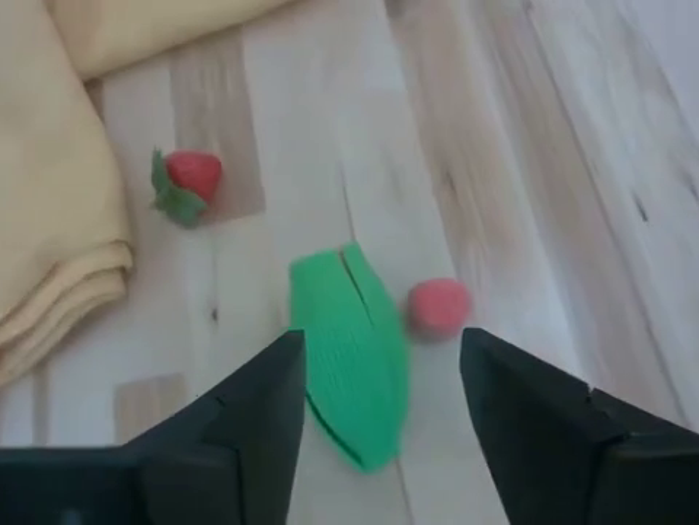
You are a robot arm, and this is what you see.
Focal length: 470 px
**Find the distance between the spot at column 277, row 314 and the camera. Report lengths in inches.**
9.2 in

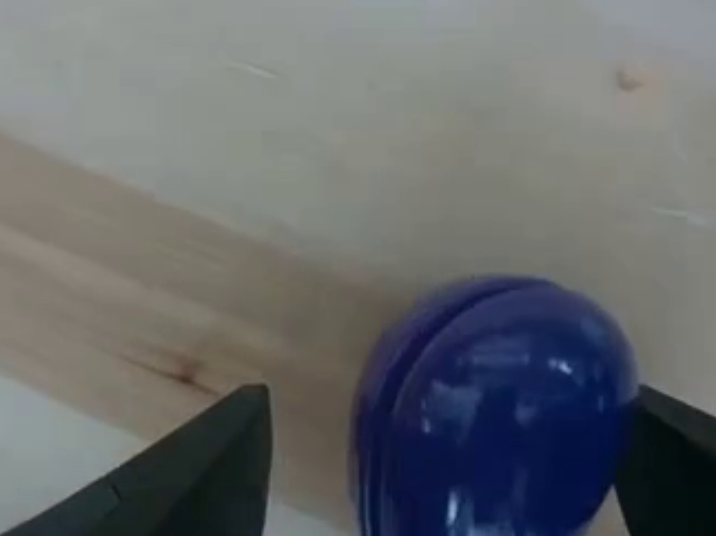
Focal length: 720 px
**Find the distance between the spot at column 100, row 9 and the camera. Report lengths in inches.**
4.2 in

